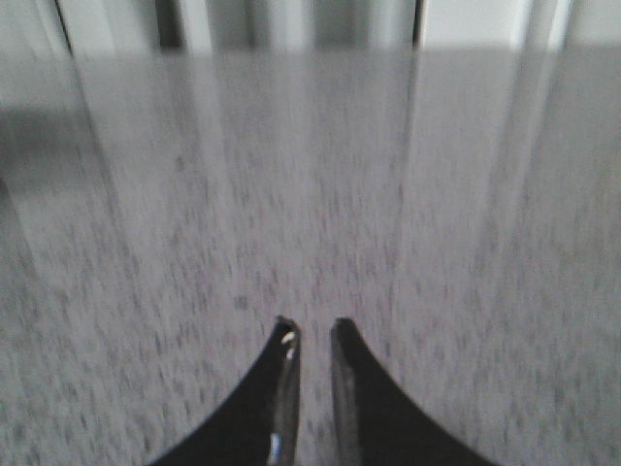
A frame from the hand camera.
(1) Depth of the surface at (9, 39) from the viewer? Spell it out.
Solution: fifty-seven centimetres
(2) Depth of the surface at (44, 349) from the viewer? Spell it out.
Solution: eighteen centimetres
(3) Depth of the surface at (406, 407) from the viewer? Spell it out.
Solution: seven centimetres
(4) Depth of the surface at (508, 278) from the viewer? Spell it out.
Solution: twenty-two centimetres
